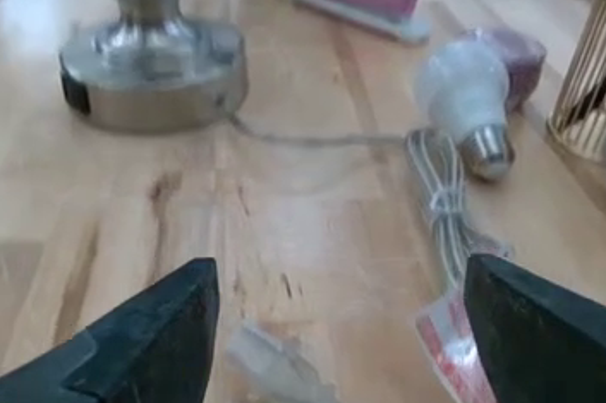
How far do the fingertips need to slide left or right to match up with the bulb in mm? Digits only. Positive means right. 90
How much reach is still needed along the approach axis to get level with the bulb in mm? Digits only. 235
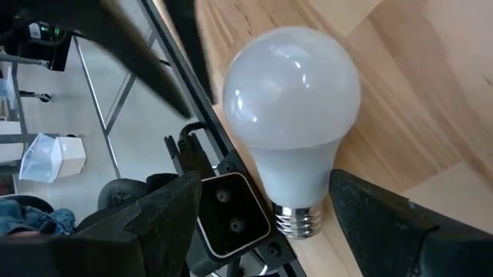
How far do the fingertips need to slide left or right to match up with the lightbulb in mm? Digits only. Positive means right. 6
